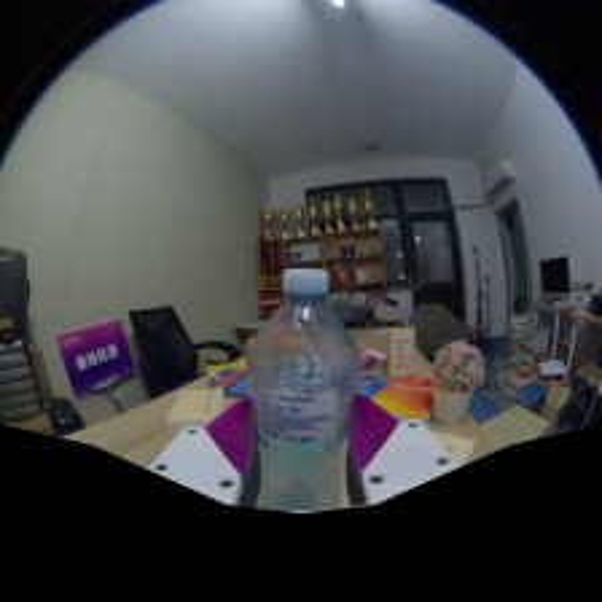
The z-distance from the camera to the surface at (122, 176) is 1.20 metres.
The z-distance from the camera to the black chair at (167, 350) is 1.40 metres.
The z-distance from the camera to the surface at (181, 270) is 1.95 metres.
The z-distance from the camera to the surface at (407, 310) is 3.09 metres.
